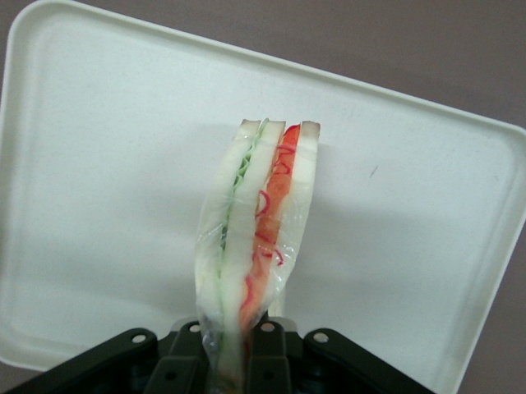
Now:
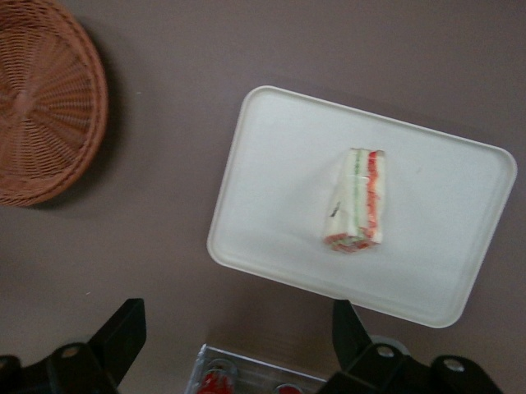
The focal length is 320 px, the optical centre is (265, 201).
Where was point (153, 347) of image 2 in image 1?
out of view
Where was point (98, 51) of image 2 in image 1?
out of view
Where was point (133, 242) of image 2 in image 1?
out of view
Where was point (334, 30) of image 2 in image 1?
out of view
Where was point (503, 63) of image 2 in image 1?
out of view
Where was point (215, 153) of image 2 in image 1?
out of view
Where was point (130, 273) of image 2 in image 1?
out of view
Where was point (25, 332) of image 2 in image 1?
out of view
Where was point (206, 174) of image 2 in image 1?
out of view
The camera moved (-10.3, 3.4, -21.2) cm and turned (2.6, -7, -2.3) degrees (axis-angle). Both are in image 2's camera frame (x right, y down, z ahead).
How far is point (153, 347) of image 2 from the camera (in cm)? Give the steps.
Match in image 1: out of view, so can't triangulate
Depth by eye ≈ 51.0 cm
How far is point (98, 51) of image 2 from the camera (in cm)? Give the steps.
Match in image 1: out of view, so can't triangulate
Depth by eye ≈ 45.7 cm
